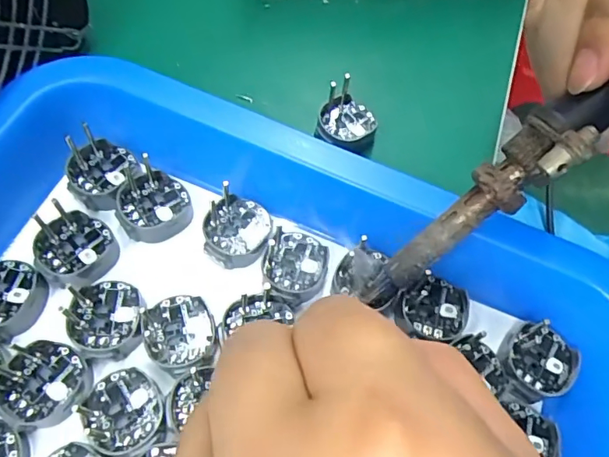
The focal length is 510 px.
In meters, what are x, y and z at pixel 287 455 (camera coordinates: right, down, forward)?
(-0.003, 0.038, 0.085)

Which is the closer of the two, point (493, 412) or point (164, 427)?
point (493, 412)

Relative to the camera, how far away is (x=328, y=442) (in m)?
0.08

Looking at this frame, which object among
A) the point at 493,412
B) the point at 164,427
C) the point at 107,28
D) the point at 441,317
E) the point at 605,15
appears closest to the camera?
the point at 493,412

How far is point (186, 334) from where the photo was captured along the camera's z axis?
0.19 meters

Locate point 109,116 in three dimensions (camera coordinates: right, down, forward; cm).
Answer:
(-8.2, -4.7, 21.4)

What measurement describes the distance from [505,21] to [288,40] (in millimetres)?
122

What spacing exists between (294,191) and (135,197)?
0.218 feet

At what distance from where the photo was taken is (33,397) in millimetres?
174

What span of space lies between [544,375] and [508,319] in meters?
0.03

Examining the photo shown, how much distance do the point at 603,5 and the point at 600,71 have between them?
1.9 cm

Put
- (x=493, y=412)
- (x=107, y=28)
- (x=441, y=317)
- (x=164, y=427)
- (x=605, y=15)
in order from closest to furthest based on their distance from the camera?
(x=493, y=412), (x=605, y=15), (x=164, y=427), (x=441, y=317), (x=107, y=28)

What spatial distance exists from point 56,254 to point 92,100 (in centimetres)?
6.5

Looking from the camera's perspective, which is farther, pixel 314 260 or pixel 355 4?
pixel 355 4

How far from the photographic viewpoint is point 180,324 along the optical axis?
0.619 feet

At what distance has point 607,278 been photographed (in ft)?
0.62

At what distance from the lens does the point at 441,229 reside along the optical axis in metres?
0.18

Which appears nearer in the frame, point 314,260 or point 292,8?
point 314,260

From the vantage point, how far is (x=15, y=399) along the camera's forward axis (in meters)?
0.17

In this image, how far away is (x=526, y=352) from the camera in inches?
7.74

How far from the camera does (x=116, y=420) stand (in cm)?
17.3

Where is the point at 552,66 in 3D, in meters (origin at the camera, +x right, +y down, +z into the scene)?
(0.084, -0.055, 0.174)
